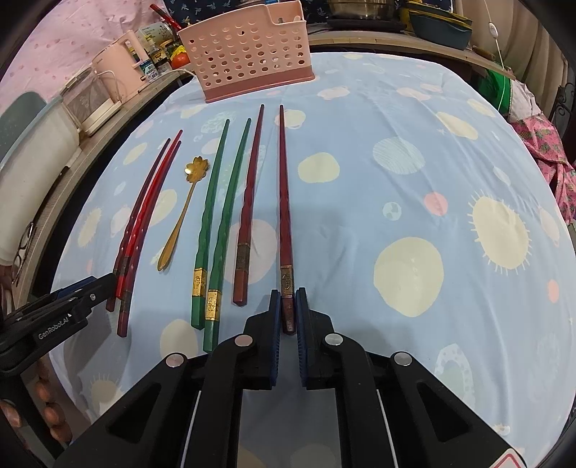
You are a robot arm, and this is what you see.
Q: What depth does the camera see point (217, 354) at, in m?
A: around 0.065 m
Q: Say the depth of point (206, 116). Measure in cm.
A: around 26.6 cm
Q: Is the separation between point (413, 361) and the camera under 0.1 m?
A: yep
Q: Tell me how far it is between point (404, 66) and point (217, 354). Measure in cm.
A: around 49.7 cm
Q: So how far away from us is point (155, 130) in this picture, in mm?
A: around 293 mm
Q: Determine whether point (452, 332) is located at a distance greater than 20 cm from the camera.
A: nope
